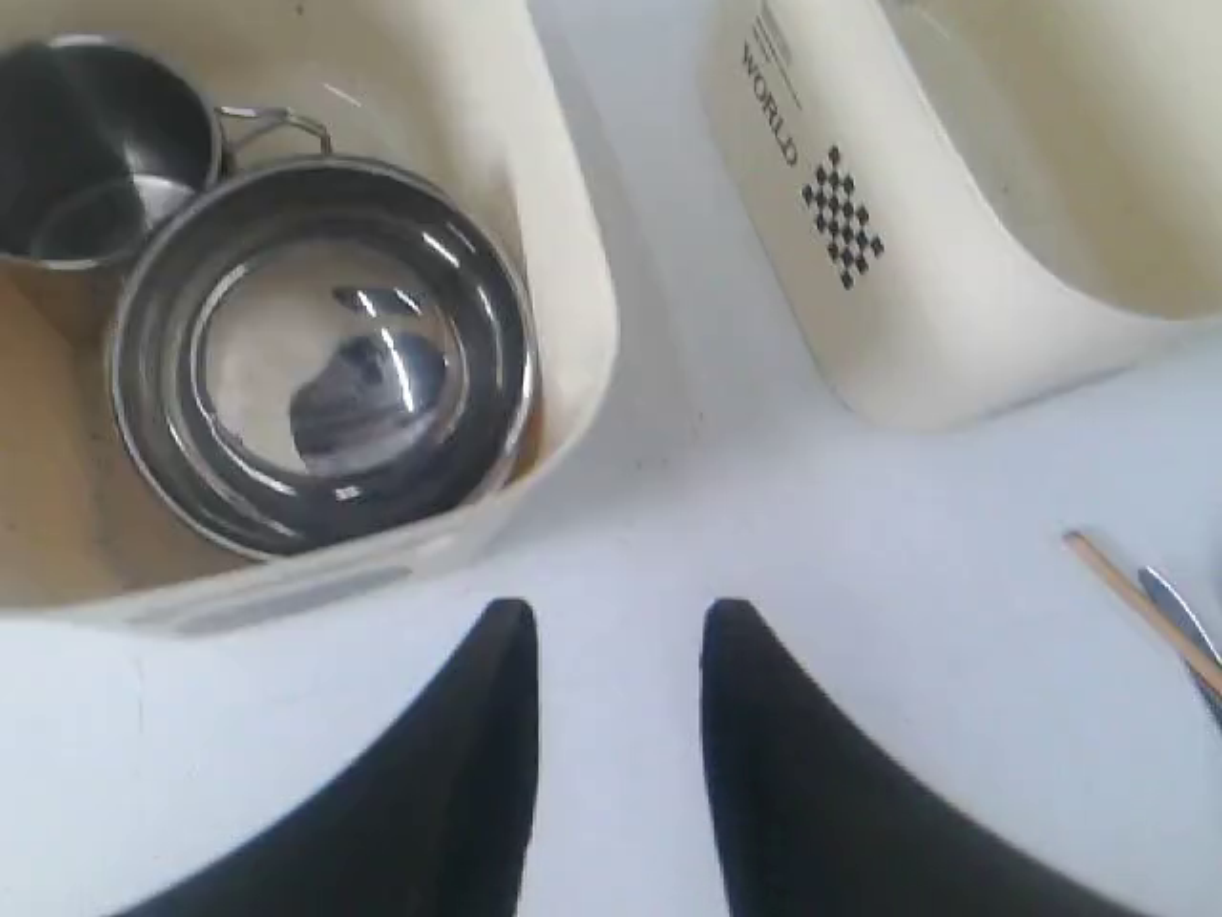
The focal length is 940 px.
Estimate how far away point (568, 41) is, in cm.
44.0
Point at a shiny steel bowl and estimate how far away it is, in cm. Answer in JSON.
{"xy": [319, 362], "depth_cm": 27.7}
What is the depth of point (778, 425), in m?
0.391
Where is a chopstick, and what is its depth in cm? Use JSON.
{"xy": [1169, 631], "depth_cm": 38.9}
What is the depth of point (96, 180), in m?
0.331
